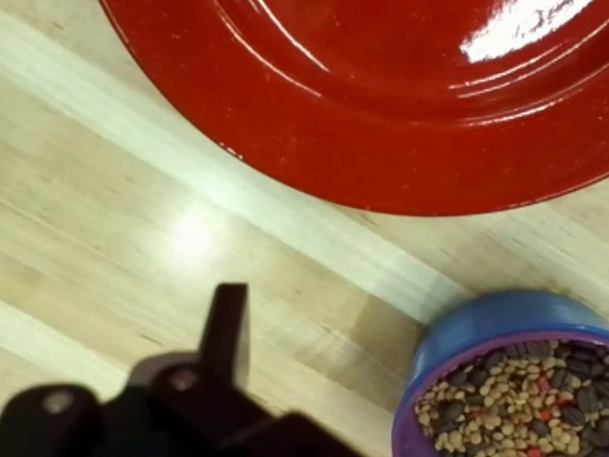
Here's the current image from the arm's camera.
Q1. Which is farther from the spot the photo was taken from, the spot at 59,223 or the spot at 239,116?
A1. The spot at 59,223

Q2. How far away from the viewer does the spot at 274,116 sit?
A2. Approximately 10.4 inches

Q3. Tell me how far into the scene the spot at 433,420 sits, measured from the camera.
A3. Approximately 12.5 inches

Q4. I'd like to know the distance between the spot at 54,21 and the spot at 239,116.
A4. Approximately 3.4 inches

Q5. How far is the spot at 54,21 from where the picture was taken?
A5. Approximately 10.9 inches

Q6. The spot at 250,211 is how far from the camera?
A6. Approximately 12.0 inches

